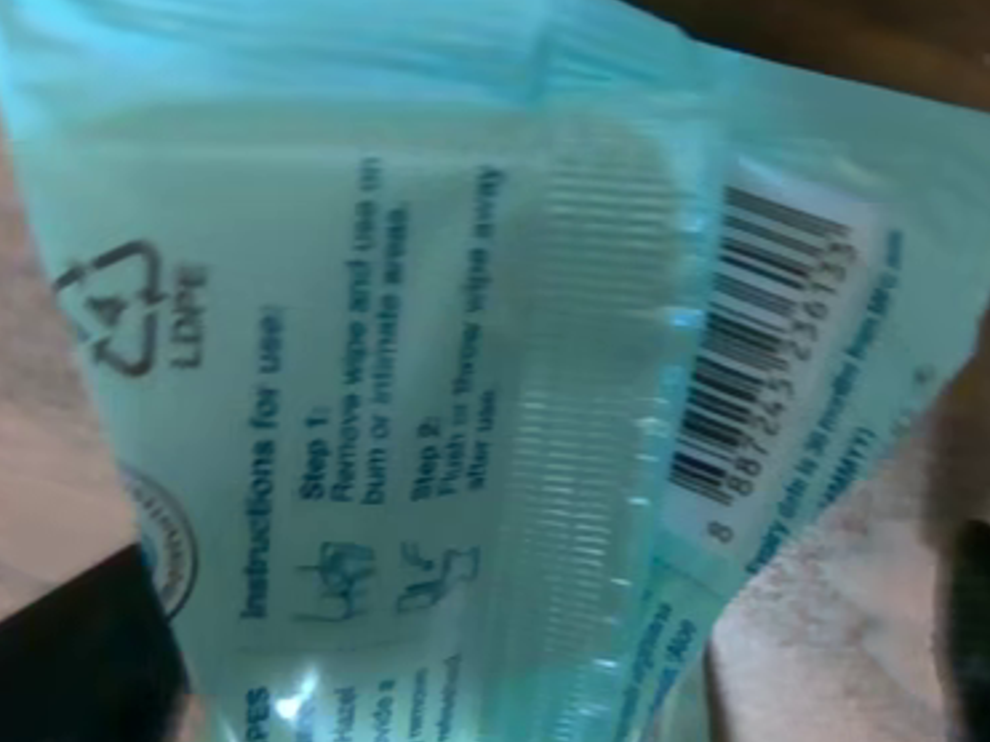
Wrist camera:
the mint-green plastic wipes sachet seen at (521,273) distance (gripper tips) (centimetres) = 4.9
